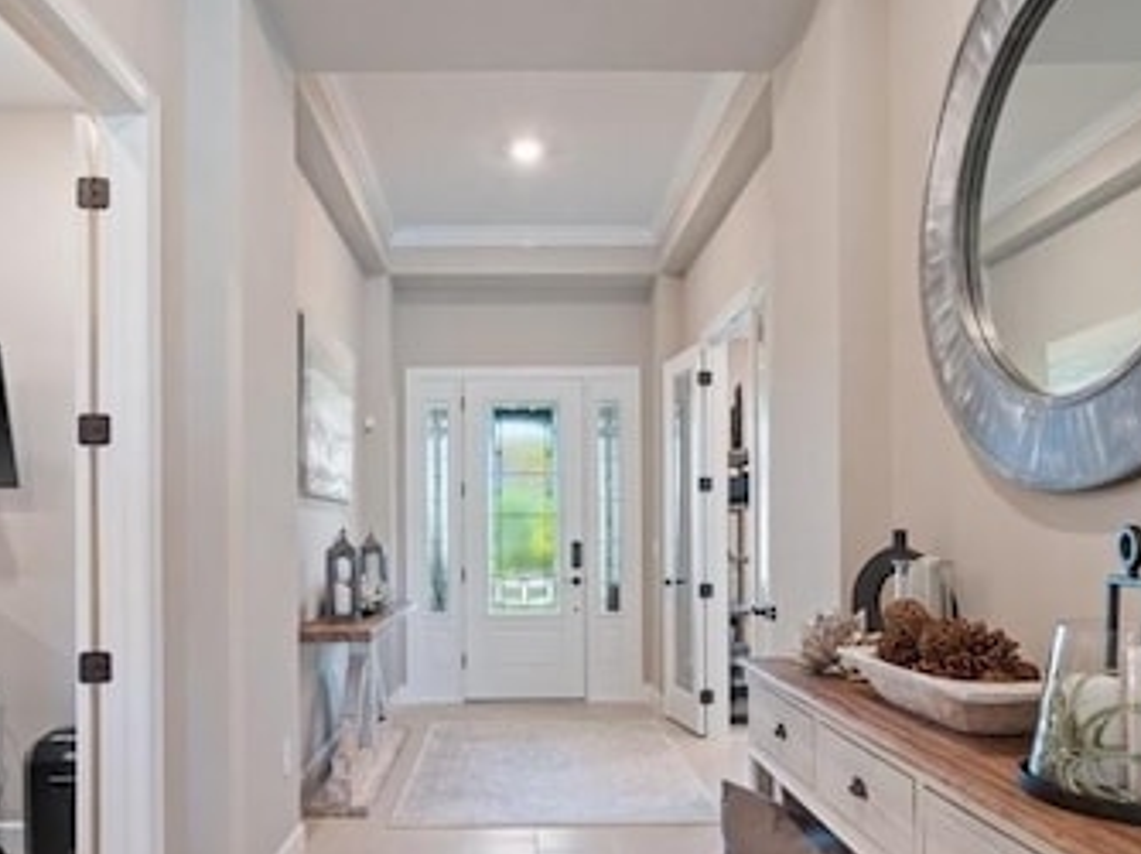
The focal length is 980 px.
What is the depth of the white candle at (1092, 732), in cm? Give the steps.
Edge pixels: (1093, 671), (1100, 791)
Physical size: about 15.2 cm
Size in pixels = sqrt((1100 - 1093)^2 + (791 - 671)^2) = 120 px
Distance from the camera = focal length * physical size / size in pixels = 980 * 15.2 / 120 = 124.1 cm
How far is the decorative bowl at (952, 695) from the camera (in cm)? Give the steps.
Edge pixels: (842, 664), (1040, 704)
Physical size: about 33.6 cm
Size in pixels = sqrt((1040 - 842)^2 + (704 - 664)^2) = 202 px
Distance from the camera = focal length * physical size / size in pixels = 980 * 33.6 / 202 = 163.0 cm
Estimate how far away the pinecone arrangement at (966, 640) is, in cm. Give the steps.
Edge pixels: (879, 626), (1038, 669)
Physical size: about 30.0 cm
Size in pixels = sqrt((1038 - 879)^2 + (669 - 626)^2) = 165 px
Distance from the camera = focal length * physical size / size in pixels = 980 * 30.0 / 165 = 178.2 cm
